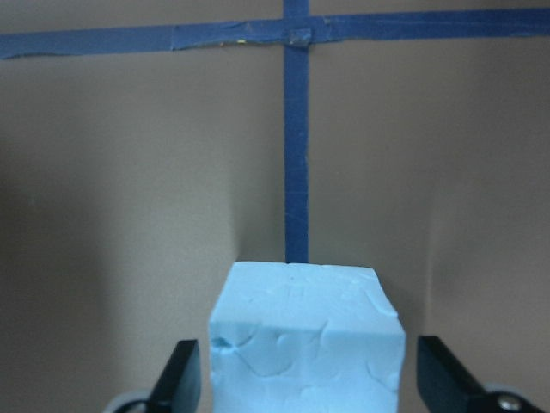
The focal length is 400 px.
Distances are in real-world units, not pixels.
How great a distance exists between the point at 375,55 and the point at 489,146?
5.9 cm

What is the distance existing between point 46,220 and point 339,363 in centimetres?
14.4

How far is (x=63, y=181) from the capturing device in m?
0.178

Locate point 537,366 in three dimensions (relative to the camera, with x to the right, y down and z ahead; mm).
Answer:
(117, 71, 177)

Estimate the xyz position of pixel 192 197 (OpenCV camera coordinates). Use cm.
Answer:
(-3.7, -0.4, 17.5)

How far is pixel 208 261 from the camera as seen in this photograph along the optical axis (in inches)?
7.07

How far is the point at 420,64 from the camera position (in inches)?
6.19

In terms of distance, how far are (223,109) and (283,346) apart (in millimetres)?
97

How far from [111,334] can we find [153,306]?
0.026m

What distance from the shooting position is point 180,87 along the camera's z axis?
16.6cm

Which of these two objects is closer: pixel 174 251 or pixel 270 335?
pixel 270 335

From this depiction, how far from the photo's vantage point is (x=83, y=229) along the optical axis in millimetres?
181

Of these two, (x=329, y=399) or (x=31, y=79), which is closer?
(x=329, y=399)

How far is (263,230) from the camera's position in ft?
0.574

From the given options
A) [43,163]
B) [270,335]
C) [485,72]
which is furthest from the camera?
[43,163]

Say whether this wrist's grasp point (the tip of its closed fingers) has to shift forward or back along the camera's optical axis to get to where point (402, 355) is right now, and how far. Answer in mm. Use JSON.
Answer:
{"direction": "back", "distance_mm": 43}

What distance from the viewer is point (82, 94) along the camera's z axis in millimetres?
169

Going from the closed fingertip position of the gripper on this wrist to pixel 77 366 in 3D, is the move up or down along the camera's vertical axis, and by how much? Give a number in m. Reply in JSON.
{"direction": "down", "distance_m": 0.021}

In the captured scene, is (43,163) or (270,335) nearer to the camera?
(270,335)

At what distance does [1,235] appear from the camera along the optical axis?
18.5 cm

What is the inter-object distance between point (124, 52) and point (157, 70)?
0.051 feet

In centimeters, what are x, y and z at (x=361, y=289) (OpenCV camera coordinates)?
(3.2, 3.1, 15.1)

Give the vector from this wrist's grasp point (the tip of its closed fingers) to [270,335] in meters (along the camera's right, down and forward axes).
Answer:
(-0.014, -0.019, -0.040)

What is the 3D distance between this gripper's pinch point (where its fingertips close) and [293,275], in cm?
3.0

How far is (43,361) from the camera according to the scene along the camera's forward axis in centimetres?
19.6

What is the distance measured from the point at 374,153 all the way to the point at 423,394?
96mm

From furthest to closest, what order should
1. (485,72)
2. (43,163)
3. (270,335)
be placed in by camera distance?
1. (43,163)
2. (485,72)
3. (270,335)
